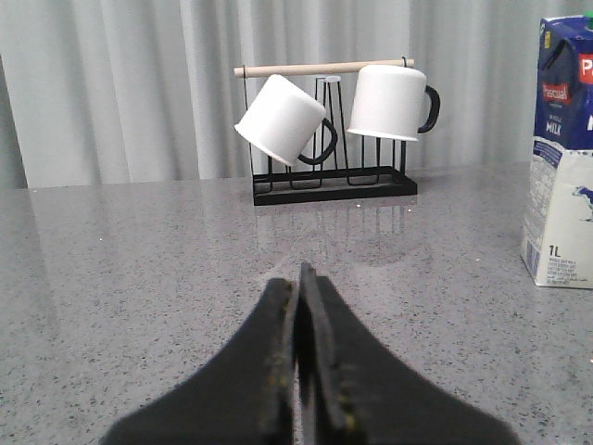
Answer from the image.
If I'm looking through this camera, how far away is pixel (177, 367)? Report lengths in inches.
11.2
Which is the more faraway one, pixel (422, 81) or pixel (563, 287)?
pixel (422, 81)
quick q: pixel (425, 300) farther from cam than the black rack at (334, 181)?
nope
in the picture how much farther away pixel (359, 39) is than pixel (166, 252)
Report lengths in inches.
10.9
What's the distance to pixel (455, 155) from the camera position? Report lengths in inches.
31.6
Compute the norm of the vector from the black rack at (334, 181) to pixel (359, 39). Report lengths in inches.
9.3
